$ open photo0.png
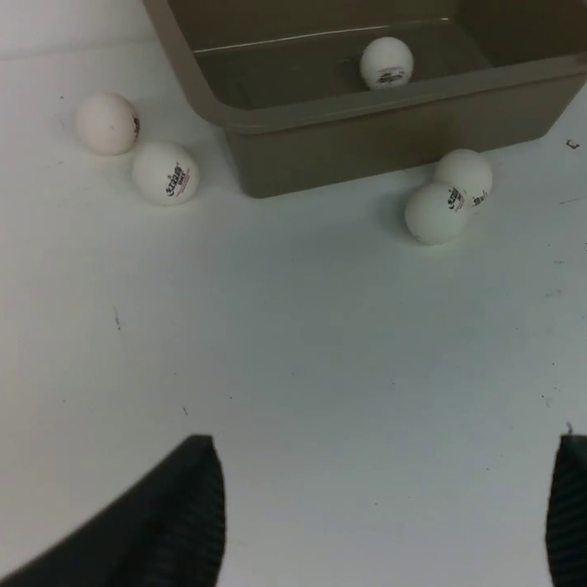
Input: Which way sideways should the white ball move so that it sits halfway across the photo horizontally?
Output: right
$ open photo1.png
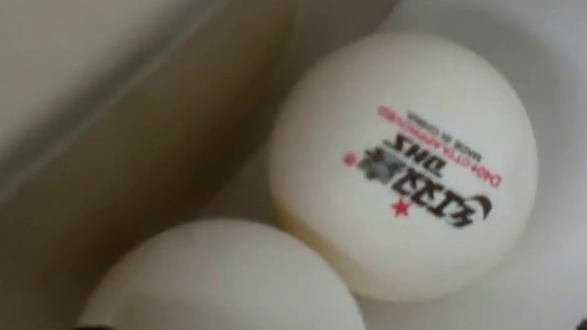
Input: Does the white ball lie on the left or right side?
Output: right
